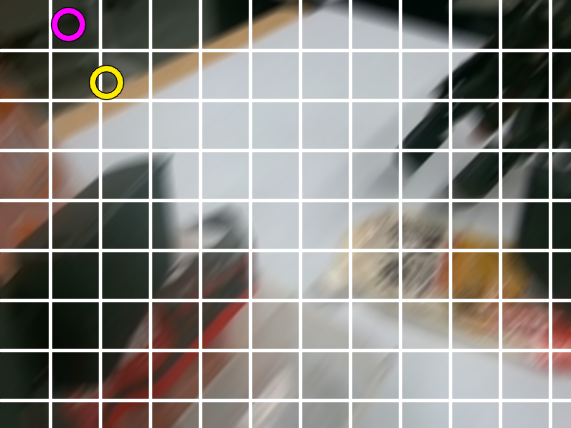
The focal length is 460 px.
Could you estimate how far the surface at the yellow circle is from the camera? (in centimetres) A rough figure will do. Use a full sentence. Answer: From the lens, the surface at the yellow circle is about 186 centimeters away.
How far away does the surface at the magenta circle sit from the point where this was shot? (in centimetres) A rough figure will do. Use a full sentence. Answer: The estimated depth of the surface at the magenta circle from the camera is 215 centimeters.
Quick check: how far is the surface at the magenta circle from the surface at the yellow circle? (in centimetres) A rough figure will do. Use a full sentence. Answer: Going straight from the surface at the magenta circle to the surface at the yellow circle covers 54 centimeters.
